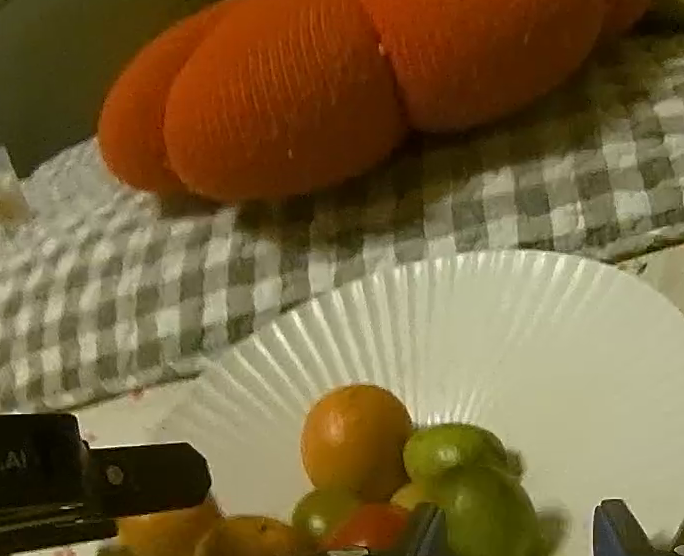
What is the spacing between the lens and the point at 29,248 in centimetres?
51.0

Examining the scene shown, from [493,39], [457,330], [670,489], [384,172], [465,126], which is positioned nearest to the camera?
[670,489]

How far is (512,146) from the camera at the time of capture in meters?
0.366

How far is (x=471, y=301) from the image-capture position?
0.290 meters

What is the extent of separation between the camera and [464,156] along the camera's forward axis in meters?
0.376

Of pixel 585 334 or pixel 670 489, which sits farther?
pixel 585 334

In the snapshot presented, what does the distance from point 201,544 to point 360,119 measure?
21.2 cm

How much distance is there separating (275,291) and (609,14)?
226 millimetres

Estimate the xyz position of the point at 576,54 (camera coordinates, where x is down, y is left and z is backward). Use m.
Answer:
(-0.111, -0.109, -0.338)

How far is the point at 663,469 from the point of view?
17.6cm

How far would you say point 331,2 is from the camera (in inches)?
14.01

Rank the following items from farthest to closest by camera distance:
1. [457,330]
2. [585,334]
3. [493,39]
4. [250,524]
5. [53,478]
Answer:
[493,39]
[457,330]
[585,334]
[250,524]
[53,478]

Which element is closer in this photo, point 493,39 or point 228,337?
point 493,39

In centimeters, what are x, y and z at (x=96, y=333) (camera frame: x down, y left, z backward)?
(2.9, 14.4, -41.6)

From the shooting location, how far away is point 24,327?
44.7 cm

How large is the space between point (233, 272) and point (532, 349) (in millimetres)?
182

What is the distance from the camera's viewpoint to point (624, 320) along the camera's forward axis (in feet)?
0.769

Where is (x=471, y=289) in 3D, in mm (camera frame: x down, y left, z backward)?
(4, -51, -293)

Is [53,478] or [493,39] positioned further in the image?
[493,39]

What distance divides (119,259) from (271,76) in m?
0.157

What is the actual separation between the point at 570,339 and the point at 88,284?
0.301 m

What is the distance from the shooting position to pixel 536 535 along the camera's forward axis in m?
0.191

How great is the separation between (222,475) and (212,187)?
0.523 feet
